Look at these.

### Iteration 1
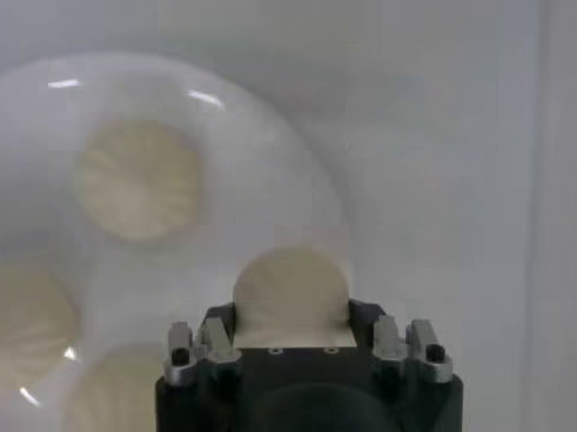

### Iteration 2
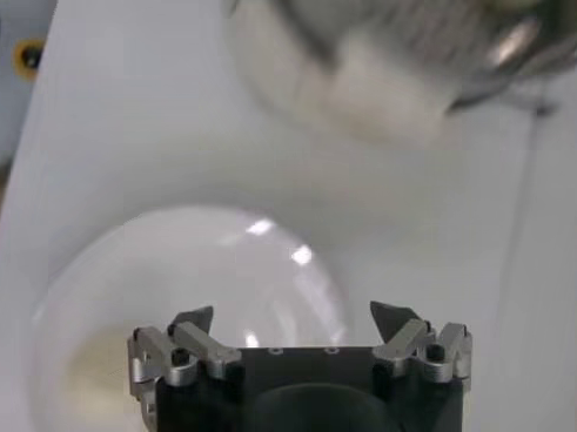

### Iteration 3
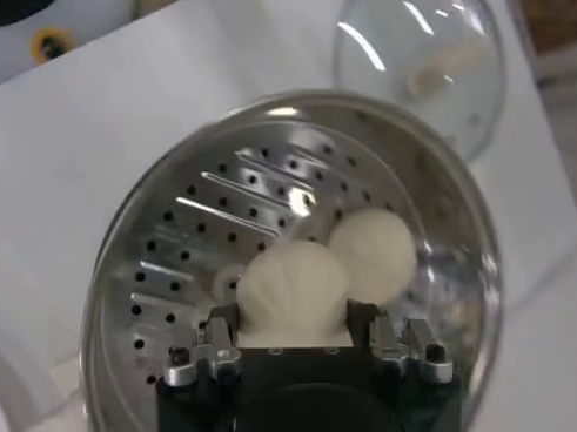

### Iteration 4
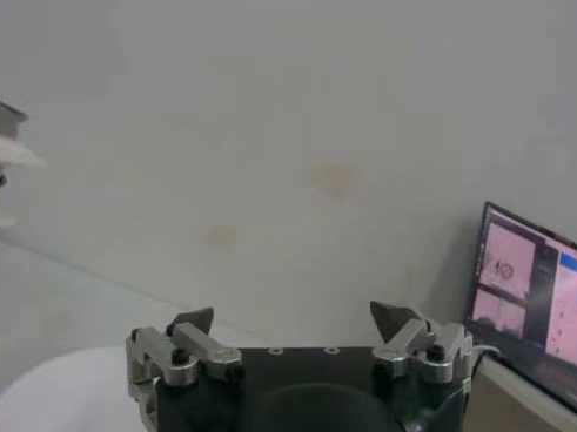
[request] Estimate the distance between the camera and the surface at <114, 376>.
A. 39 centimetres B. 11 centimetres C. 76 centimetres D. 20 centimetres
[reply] A.
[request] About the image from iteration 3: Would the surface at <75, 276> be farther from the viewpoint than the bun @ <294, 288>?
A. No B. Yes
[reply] B.
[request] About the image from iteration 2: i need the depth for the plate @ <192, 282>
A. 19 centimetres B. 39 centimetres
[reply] B.
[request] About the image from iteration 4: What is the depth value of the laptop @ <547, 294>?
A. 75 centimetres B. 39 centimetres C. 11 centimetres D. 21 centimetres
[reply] A.
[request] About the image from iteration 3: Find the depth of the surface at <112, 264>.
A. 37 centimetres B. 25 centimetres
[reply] B.
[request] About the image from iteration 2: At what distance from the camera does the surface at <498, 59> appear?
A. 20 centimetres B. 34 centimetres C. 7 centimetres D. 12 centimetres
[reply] B.
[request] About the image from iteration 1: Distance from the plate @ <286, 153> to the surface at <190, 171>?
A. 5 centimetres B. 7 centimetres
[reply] B.
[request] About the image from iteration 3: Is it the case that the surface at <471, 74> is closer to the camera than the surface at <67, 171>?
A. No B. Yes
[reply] A.
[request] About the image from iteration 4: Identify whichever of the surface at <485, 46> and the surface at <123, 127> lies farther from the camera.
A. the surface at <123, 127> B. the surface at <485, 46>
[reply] B.
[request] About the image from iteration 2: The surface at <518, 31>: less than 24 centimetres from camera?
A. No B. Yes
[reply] A.
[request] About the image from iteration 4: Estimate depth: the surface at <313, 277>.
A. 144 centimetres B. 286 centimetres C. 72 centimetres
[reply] C.
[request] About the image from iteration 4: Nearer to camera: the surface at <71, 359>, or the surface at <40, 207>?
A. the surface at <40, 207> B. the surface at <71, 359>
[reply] B.
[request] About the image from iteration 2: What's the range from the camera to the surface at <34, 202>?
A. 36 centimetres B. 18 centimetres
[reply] A.
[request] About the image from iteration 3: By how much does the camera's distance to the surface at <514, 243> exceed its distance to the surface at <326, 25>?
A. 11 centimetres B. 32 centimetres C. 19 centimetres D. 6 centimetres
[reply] A.
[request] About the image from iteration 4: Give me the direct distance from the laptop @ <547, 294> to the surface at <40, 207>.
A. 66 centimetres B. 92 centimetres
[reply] B.
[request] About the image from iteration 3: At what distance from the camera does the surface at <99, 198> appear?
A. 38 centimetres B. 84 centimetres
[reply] A.
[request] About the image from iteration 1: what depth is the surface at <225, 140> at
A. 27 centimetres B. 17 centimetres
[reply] A.
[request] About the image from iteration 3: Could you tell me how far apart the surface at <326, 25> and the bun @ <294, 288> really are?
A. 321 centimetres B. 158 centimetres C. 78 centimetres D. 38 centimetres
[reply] D.
